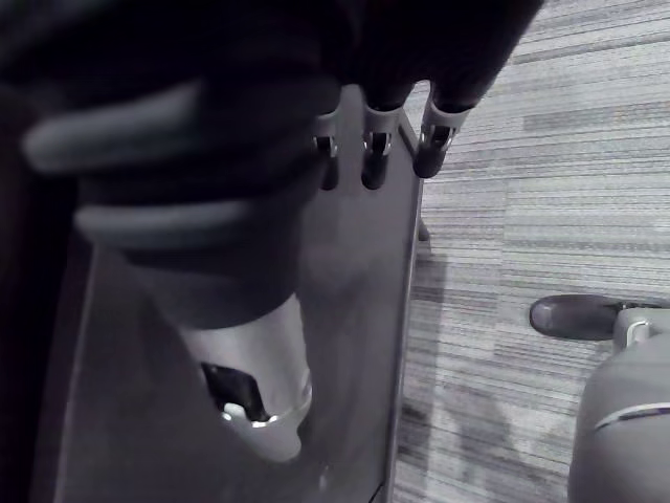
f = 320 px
viewer distance to the floor at (522, 210) ... 23.2 inches
viewer distance to the spot at pixel (147, 376) ... 3.4 inches
viewer distance to the spot at pixel (429, 281) ... 25.4 inches
viewer distance to the spot at pixel (576, 260) ... 21.1 inches
viewer distance to the spot at pixel (541, 434) ... 20.5 inches
viewer distance to the spot at pixel (564, 464) ... 19.5 inches
sensor-to-spot at pixel (87, 411) distance ... 2.8 inches
